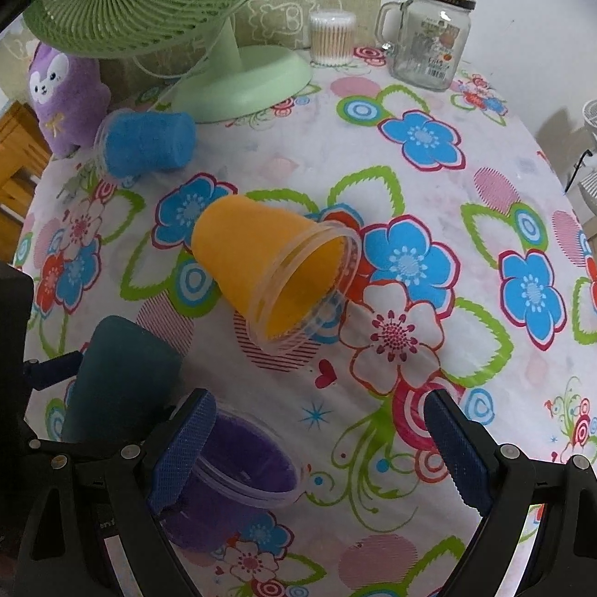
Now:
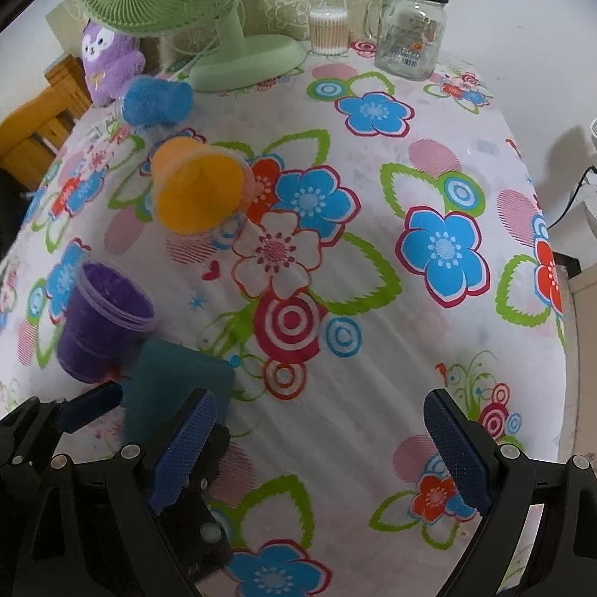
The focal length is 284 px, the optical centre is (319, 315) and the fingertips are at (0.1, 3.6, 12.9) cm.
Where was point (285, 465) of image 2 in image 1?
[443, 531]
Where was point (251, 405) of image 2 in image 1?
[406, 498]
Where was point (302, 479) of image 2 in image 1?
[459, 535]
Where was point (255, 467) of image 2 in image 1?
[417, 544]
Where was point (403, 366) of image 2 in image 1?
[525, 414]
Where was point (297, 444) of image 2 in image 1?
[453, 512]
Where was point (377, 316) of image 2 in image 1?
[501, 378]
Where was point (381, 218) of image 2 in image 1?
[480, 273]
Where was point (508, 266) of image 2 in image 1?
[574, 293]
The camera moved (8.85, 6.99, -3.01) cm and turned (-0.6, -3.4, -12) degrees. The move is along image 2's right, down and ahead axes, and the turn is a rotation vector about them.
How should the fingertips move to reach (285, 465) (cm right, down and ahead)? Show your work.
Same point in image 1: (443, 531)
Lens distortion: too large to triangulate
Depth ≈ 17.3 cm
Right of the camera ≈ -2.3 cm
Down from the camera ≈ 10.2 cm
From the fingertips = (right, down, depth) - fingertips = (-2.3, 10.2, 17.3) - (0.1, 3.6, 12.9) = (-2.4, 6.6, 4.4) cm
Would the fingertips close on that exact spot? no
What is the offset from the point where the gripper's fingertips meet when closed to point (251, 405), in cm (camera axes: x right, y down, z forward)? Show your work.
Same point in image 1: (406, 498)
Lens distortion: too large to triangulate
Depth ≈ 18.3 cm
Right of the camera ≈ -4.6 cm
Down from the camera ≈ 6.2 cm
From the fingertips = (right, down, depth) - fingertips = (-4.6, 6.2, 18.3) - (0.1, 3.6, 12.9) = (-4.7, 2.6, 5.4) cm
Would the fingertips close on that exact spot? no
